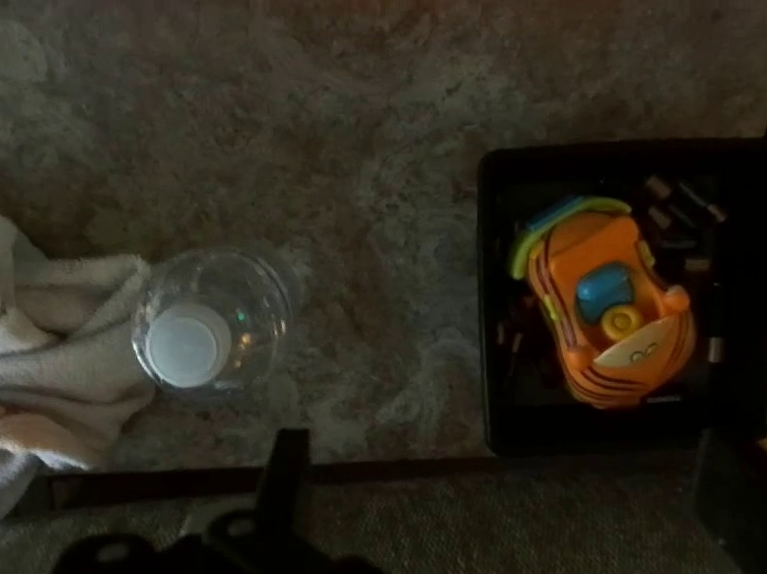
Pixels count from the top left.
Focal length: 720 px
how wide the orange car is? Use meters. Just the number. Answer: 0.061
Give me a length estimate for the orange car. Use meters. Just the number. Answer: 0.115
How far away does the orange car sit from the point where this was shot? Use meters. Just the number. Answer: 0.389
